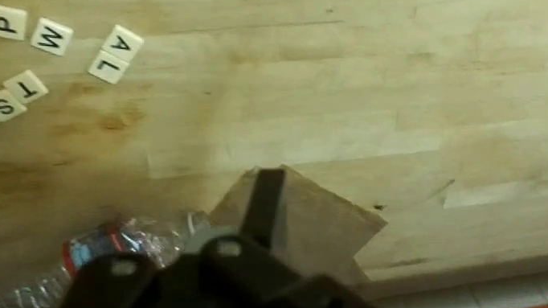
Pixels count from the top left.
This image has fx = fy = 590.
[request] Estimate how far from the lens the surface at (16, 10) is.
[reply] approximately 355 millimeters
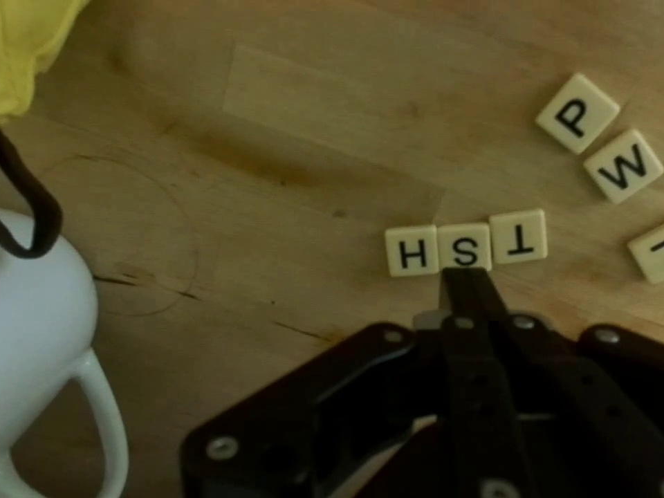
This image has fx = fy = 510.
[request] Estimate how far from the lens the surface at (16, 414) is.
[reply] approximately 166 millimeters
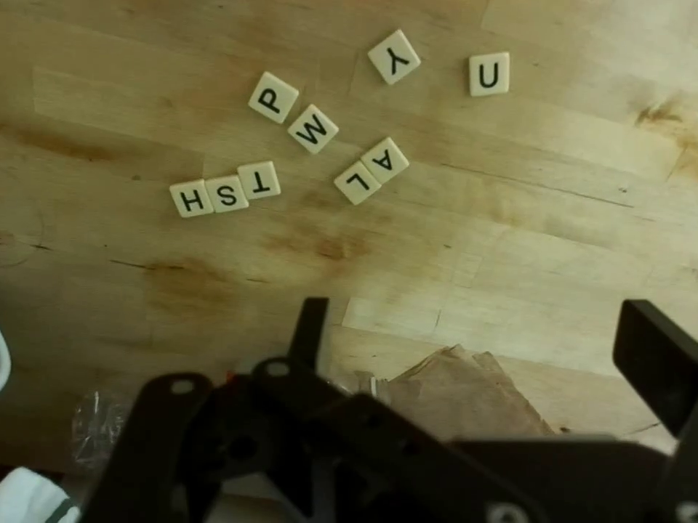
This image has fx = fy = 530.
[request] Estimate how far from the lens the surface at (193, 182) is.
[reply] approximately 284 millimeters
